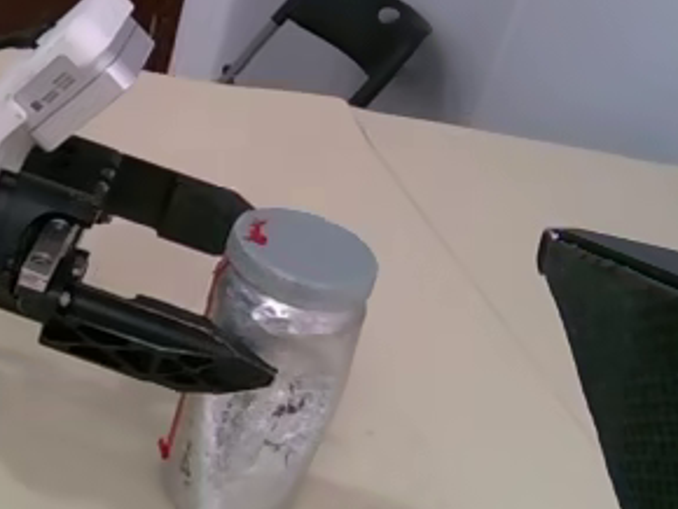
The scene depth at point (36, 484) is 320mm.
Taking depth into account, point (85, 15) and point (146, 339) are 99mm apart.
Point (550, 260) sits 111mm from the camera.
